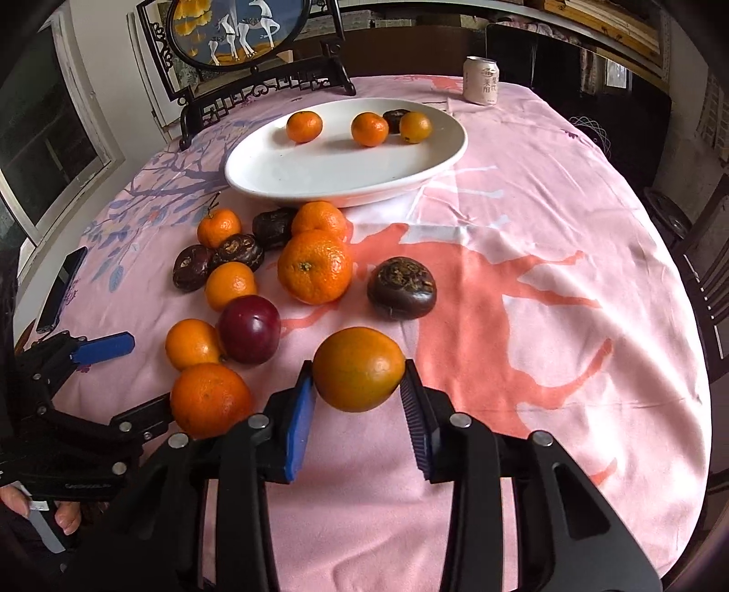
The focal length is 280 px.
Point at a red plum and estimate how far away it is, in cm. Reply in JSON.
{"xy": [248, 328], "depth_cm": 13.9}
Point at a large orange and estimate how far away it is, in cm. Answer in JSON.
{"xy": [210, 399], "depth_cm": 11.3}
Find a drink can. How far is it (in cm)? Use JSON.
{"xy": [481, 81], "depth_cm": 33.9}
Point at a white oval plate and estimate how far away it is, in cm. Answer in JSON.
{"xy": [319, 173], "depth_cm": 26.1}
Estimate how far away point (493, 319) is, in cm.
15.3
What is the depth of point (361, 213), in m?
0.22
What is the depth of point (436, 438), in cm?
7.1
